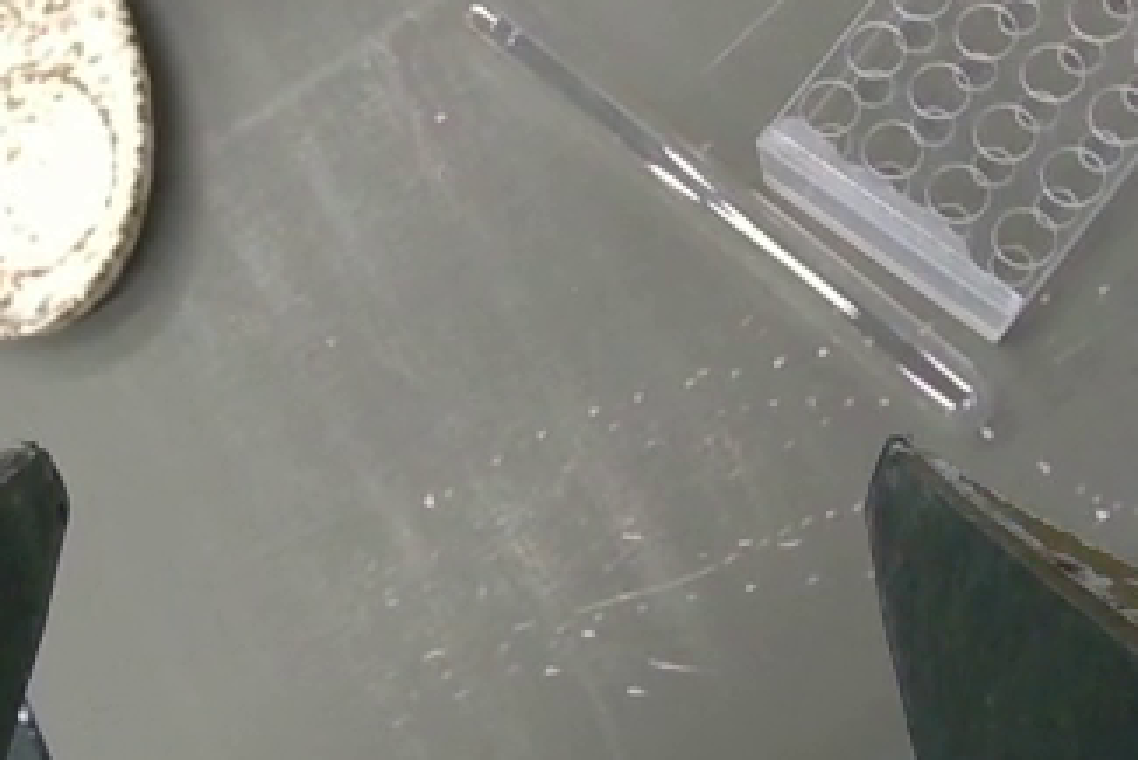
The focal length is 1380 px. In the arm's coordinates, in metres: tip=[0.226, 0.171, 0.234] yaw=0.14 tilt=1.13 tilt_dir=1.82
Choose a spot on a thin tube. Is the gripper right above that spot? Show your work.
Thin tube: at (943, 376)
Going straight down, the gripper lands at: (660, 582)
Offset right in the picture ≈ 0.076 m
Offset up in the picture ≈ 0.052 m
Picture right, in the arm's axes = (cos(yaw), sin(yaw)) = (cos(0.14), sin(0.14)) = (0.990, 0.140)
Picture up, in the arm's axes = (-sin(yaw), cos(yaw)) = (-0.140, 0.990)
Move = offset right · picture right + offset up · picture up = 0.076 · (0.990, 0.140) + 0.052 · (-0.140, 0.990) = (0.068, 0.062) m
New position = tip + move = (0.226, 0.171) + (0.068, 0.062) = (0.294, 0.233) m
Distance to move = √(0.068² + 0.062²) = 0.092 m
Lined up (within 0.02 m)? 0.092 ≥ 0.02, so no
